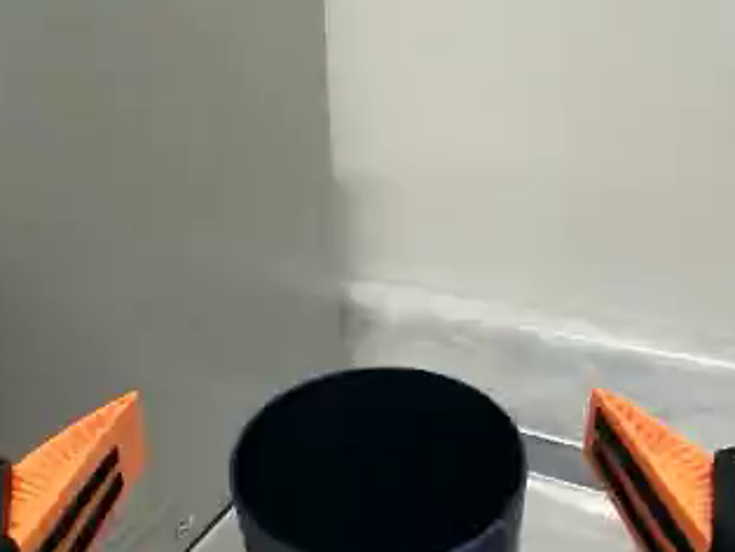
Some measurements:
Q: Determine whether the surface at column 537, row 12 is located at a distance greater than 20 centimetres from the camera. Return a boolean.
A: True
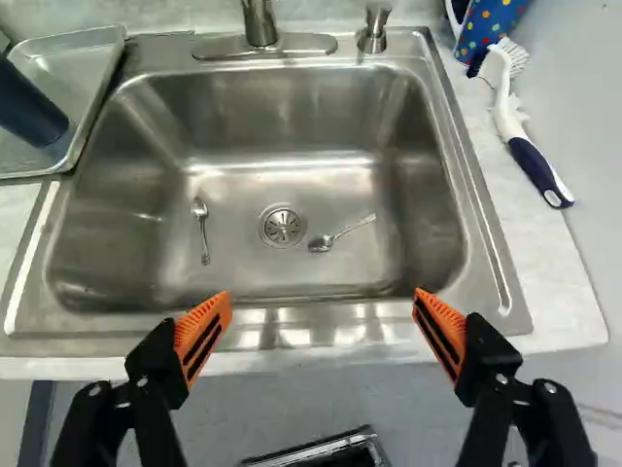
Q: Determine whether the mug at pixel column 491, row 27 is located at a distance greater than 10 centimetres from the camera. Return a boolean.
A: True
